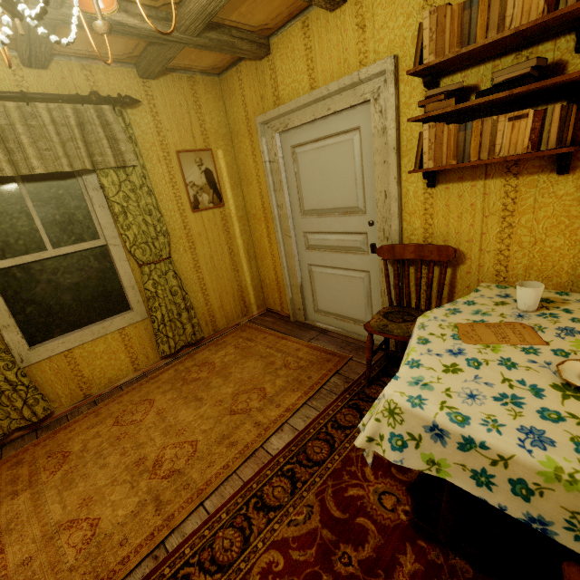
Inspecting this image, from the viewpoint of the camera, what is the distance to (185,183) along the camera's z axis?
3139mm

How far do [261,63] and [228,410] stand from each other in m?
3.18

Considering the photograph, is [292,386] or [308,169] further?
[308,169]

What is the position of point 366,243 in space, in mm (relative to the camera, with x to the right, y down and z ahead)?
(714, -435, 2705)

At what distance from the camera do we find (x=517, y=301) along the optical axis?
162 cm

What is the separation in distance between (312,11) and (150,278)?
2677 millimetres

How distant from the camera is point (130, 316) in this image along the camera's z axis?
297 centimetres

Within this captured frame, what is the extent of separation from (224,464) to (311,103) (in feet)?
9.51

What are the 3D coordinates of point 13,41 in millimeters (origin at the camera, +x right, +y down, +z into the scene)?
(-1971, -1771, 2064)

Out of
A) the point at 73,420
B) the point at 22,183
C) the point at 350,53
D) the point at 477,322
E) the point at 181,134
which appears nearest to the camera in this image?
the point at 477,322

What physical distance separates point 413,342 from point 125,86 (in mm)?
3237

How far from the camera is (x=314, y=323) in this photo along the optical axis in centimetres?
358

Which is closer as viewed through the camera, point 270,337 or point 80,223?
point 80,223

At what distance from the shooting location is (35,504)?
1879mm

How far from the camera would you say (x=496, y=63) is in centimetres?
162

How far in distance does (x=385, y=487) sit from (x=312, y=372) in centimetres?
116

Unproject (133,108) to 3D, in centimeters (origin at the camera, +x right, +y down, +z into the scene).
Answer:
(-147, -171, 272)

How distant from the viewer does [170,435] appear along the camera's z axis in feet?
7.38

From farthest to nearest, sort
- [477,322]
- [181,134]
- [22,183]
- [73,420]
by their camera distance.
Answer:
[181,134] → [73,420] → [22,183] → [477,322]

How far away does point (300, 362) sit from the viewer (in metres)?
2.88

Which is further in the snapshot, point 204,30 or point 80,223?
point 80,223

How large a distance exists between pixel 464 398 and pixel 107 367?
310 centimetres

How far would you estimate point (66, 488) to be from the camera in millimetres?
1950
